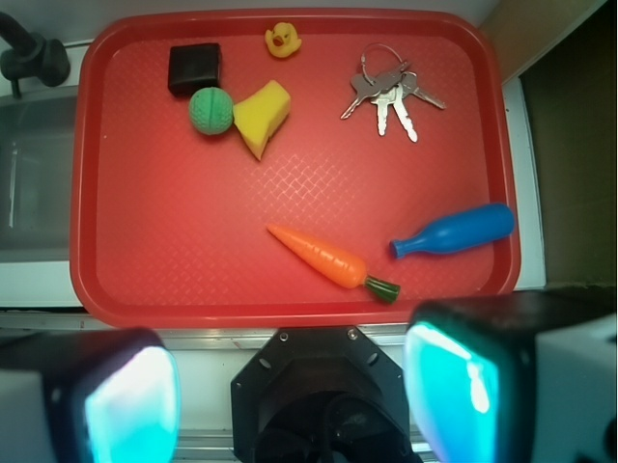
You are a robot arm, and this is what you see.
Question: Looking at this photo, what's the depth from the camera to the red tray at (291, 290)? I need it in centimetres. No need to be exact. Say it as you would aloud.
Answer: thirty-one centimetres

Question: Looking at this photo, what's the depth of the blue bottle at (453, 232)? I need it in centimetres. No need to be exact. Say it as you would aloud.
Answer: twenty-nine centimetres

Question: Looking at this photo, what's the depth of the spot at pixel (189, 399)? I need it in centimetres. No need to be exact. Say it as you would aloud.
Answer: thirty-one centimetres

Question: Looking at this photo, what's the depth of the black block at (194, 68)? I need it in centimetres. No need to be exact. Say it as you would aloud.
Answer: thirty-one centimetres

